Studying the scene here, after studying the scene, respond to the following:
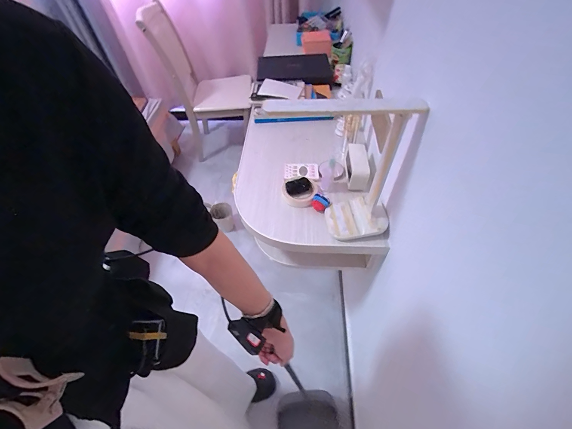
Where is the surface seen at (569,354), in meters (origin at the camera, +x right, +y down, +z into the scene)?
(0.641, 0.317, 0.631)

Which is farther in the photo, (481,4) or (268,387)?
(268,387)

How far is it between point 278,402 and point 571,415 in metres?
0.867

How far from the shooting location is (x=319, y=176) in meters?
0.792

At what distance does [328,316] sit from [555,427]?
28.64 inches

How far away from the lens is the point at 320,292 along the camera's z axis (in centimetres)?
129.0

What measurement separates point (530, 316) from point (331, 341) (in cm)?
70.4

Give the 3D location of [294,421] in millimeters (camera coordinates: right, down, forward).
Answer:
(32, 781, 1053)

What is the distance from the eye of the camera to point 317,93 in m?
1.027

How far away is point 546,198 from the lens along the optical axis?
51.7 cm

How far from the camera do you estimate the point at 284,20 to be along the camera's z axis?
156.6cm

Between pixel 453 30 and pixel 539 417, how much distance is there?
3.002ft

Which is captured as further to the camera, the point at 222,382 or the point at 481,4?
the point at 222,382

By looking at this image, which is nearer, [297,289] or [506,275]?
[506,275]

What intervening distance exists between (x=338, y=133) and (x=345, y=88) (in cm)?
16.4

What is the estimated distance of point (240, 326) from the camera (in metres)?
0.461

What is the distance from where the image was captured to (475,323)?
2.531 feet

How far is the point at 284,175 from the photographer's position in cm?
81.7

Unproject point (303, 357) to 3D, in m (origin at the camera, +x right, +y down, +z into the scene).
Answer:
(0.072, 0.594, 1.153)

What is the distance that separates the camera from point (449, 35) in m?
0.552

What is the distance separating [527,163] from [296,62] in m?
0.917

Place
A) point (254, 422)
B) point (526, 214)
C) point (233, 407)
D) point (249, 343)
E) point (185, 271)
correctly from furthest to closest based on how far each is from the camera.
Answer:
point (185, 271)
point (254, 422)
point (233, 407)
point (526, 214)
point (249, 343)

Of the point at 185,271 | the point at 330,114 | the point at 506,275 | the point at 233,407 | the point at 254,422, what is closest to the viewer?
the point at 506,275
